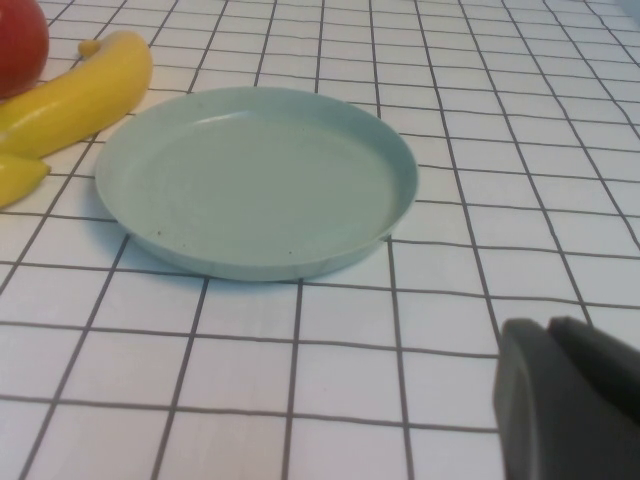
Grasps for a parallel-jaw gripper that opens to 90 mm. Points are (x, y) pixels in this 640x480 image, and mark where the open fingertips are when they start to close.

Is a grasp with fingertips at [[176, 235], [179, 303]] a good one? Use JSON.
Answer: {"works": false, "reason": "off_balance"}

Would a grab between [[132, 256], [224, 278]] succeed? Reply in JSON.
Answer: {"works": false, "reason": "too_narrow"}

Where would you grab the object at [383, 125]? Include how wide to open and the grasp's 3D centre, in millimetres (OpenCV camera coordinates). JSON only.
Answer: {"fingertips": [[373, 181], [431, 181]], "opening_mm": 37, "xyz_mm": [54, -46, 385]}

